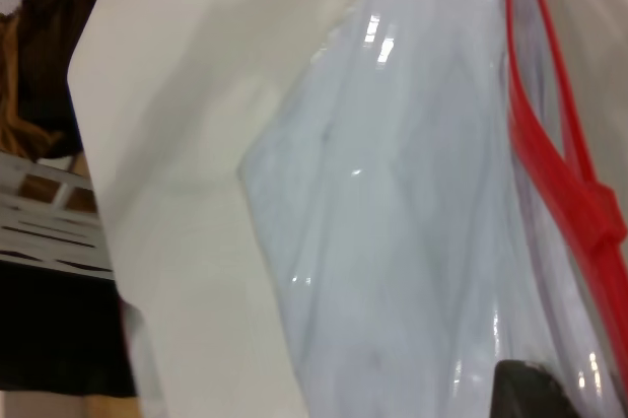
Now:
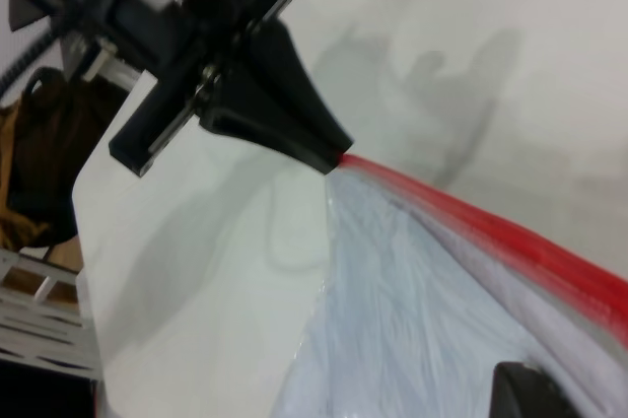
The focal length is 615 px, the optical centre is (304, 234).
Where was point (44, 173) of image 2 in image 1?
[51, 79]
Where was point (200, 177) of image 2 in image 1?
[194, 28]
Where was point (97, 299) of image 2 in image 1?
[97, 182]
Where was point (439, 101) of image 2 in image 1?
out of view
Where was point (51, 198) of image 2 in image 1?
[61, 105]
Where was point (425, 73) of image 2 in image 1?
out of view
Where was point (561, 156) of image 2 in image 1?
out of view
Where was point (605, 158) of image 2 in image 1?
out of view
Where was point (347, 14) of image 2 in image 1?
out of view
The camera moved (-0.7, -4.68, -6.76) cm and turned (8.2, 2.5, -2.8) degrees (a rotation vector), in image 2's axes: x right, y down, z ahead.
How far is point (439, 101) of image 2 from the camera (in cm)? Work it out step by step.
Same point in image 1: out of view, so can't triangulate
Depth by eye ≈ 40.1 cm
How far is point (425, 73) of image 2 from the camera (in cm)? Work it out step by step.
Same point in image 1: out of view, so can't triangulate
Depth by eye ≈ 42.1 cm
